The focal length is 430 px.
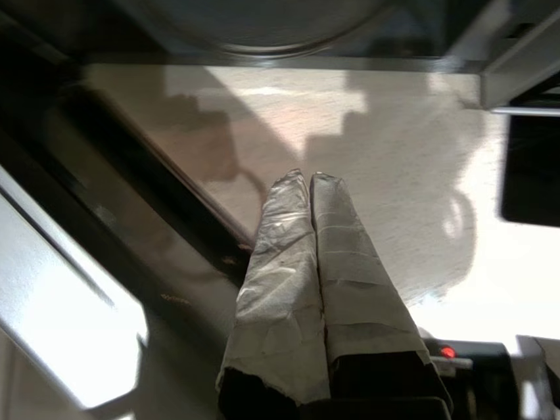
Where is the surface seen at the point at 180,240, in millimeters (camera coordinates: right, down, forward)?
(-96, 29, 410)

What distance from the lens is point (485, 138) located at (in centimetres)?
39.4

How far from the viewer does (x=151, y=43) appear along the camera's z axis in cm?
37.3

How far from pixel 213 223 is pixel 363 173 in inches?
5.84

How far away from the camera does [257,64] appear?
0.400 metres

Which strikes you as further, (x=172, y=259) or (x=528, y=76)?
(x=172, y=259)

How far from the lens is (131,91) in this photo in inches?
16.26

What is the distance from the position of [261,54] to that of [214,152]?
99mm

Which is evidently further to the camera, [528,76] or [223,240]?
[223,240]

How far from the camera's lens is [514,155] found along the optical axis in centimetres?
39.2

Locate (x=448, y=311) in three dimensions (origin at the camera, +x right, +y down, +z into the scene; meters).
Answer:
(0.154, 0.093, 0.394)

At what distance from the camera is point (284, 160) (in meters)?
0.404

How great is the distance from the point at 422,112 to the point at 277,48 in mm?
145

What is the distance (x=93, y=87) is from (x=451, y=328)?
1.352 feet

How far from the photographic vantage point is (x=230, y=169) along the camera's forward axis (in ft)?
1.335

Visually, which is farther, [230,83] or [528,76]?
[230,83]

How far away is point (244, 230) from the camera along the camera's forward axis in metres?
0.405

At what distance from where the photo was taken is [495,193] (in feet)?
1.290

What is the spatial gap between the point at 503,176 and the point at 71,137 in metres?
0.411

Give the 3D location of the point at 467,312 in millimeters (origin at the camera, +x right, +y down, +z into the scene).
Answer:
(171, 94, 393)

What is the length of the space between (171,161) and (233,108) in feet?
0.256
